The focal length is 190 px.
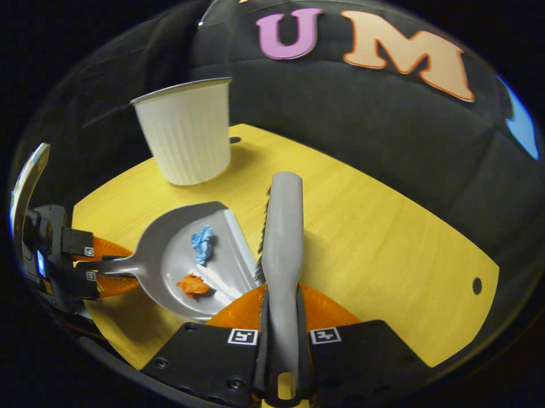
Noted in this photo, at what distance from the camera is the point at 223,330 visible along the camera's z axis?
0.066 m

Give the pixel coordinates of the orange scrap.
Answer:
[192,284]

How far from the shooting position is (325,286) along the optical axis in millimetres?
194

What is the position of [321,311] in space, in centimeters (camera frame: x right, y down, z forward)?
(2.7, 7.1, 8.6)

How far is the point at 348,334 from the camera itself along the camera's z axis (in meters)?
0.057

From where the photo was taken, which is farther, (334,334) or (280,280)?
(280,280)

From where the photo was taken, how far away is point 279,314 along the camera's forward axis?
8.8cm

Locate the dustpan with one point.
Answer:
[168, 277]

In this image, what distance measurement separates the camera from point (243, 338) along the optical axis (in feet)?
0.201

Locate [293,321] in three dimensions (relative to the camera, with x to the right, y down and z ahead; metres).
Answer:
(0.011, 0.077, 0.084)

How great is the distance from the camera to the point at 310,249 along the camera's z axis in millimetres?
232

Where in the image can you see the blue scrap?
[202,244]

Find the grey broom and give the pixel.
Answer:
(282, 226)

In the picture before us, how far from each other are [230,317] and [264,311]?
0.021 m

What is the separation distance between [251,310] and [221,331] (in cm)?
2.8

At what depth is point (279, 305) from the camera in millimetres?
93

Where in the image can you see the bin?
(185,136)

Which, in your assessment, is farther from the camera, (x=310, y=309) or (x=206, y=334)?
(x=310, y=309)

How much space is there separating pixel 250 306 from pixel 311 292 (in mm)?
42

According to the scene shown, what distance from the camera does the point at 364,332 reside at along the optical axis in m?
0.056

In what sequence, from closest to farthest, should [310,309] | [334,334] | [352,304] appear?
1. [334,334]
2. [310,309]
3. [352,304]
